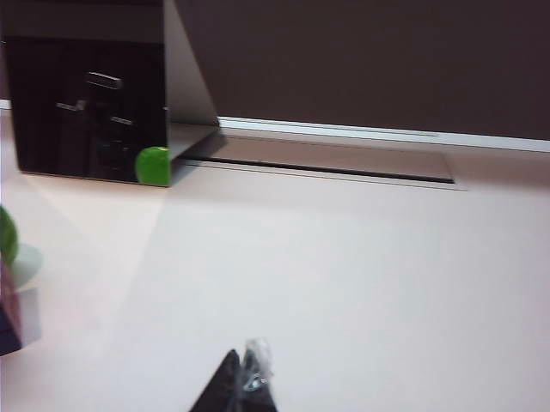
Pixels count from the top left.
Between the cube at pixel x=10, y=318 and the spot at x=466, y=17, the one lying at greater depth is the spot at x=466, y=17.
The z-distance from the camera to the apple at pixel x=7, y=234 is 305 mm.
Measured from the camera, the farther of the spot at x=425, y=360 and the spot at x=163, y=45 is the spot at x=163, y=45.
From the viewpoint of this photo, the spot at x=400, y=99 is 588 mm away.
The real-world distance between the spot at x=60, y=87 and the cube at pixel x=10, y=318 is approximately 299 mm.
Relative to the camera, the spot at x=60, y=87 sits at a depth of 456 mm.
